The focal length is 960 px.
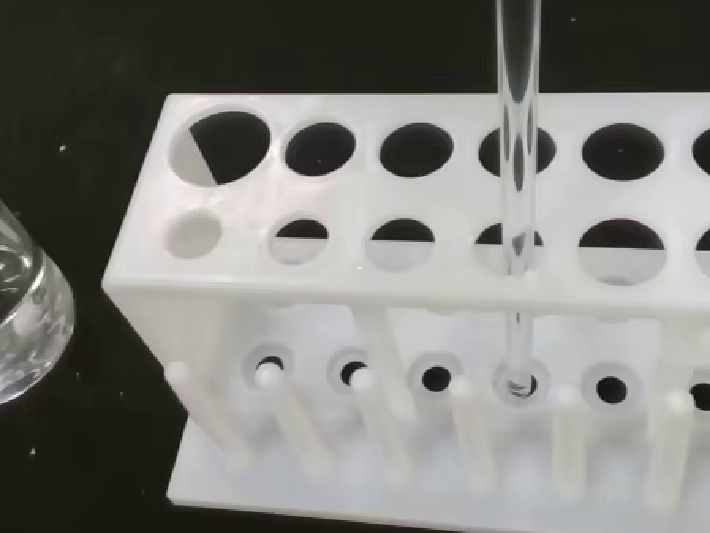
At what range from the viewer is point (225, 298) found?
0.867ft

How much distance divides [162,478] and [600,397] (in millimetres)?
149

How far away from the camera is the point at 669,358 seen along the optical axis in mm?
255

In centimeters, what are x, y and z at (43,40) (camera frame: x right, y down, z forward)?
(-14.9, -10.9, 46.6)

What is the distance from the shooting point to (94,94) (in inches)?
17.36

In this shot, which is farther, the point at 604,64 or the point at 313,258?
the point at 604,64

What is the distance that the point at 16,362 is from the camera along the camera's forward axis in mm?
350

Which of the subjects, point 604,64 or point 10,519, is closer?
point 10,519

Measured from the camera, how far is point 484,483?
301mm

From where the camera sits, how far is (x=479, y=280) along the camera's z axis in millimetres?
247

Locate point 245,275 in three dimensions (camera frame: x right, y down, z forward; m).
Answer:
(-0.029, 0.003, 0.261)

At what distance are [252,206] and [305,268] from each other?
0.03m

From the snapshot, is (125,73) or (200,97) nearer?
(200,97)

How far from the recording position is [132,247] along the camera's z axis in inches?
10.79

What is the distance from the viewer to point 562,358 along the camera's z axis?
0.32 meters

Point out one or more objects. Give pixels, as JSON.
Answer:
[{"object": "clear glass rod", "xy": [517, 128]}]

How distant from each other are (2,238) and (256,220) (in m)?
0.13
